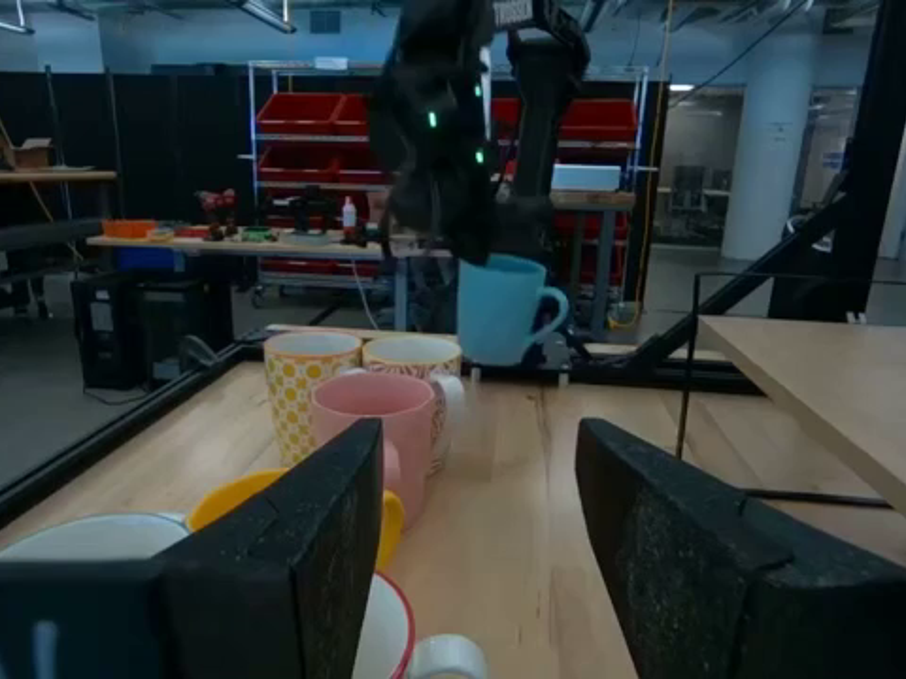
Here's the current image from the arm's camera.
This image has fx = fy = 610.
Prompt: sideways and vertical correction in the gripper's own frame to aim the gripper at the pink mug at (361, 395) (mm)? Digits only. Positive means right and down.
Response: [-69, 144]

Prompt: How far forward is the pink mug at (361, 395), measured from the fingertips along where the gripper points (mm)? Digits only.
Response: 338

